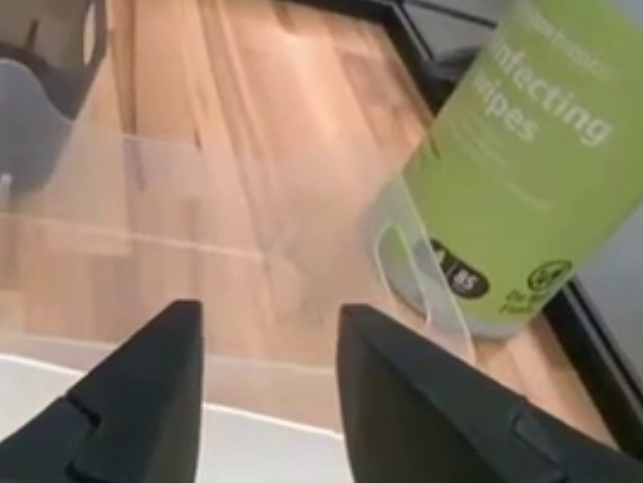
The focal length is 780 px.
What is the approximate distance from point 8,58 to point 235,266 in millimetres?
151

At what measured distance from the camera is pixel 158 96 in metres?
0.469

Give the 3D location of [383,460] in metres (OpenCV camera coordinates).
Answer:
(0.006, 0.024, 0.089)

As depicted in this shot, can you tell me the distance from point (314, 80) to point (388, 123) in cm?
6.2

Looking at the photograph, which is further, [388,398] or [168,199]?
[168,199]

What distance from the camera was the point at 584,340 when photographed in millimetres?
454

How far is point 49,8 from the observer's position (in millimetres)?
306

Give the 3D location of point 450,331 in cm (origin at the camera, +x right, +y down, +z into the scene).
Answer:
(4.8, 3.4, 30.9)

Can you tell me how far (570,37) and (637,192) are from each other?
0.271 ft

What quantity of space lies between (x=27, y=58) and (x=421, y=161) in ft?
0.673

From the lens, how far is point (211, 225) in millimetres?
407

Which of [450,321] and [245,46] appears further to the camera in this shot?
[245,46]

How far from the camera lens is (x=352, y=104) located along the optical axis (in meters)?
0.564

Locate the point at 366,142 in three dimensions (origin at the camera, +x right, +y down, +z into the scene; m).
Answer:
(0.029, -0.068, 0.534)

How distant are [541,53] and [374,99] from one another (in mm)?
246

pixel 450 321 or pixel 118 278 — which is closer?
pixel 450 321

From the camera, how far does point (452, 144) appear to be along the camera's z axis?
1.287 ft

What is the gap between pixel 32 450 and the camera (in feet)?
0.203

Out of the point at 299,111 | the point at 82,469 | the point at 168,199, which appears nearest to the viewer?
the point at 82,469

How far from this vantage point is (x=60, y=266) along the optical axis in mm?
343

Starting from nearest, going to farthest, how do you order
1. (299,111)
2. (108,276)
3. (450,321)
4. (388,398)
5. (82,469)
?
(82,469) < (388,398) < (450,321) < (108,276) < (299,111)

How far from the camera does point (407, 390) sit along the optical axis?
3.19 inches
